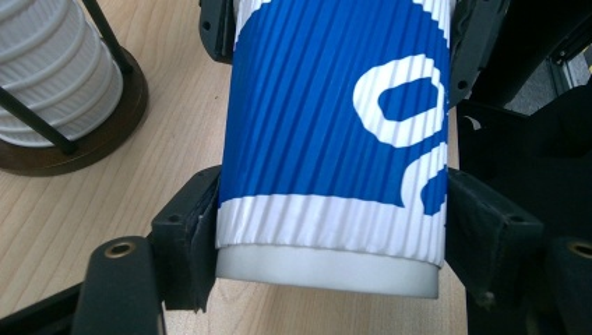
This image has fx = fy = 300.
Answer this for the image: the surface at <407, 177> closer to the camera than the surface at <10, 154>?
yes
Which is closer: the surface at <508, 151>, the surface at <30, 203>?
the surface at <30, 203>
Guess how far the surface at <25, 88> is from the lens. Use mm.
139mm
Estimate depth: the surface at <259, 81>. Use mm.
65mm
